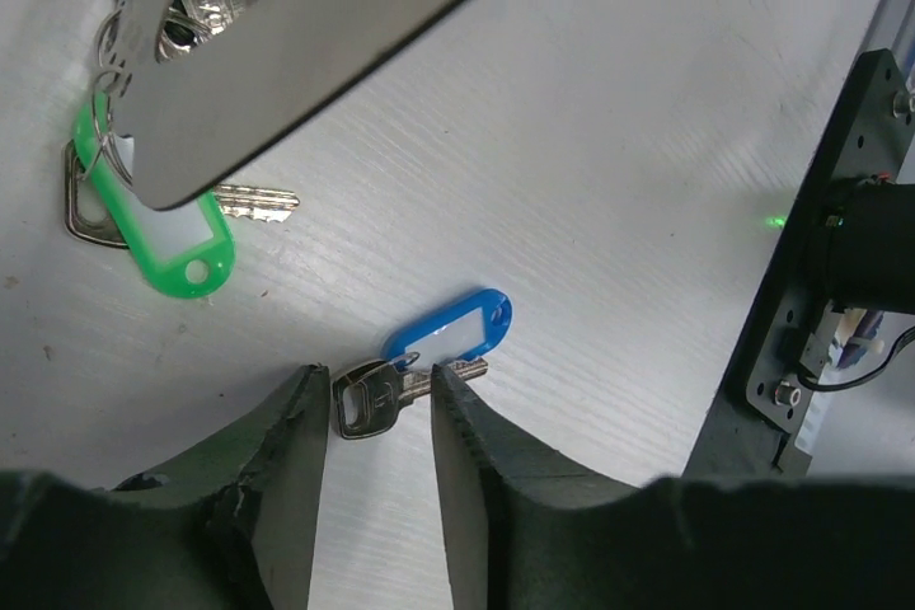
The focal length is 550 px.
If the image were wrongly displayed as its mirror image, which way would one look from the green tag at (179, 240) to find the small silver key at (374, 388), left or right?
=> left
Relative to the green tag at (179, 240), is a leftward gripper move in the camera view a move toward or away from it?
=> toward
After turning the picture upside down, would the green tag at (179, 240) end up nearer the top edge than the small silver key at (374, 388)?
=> no
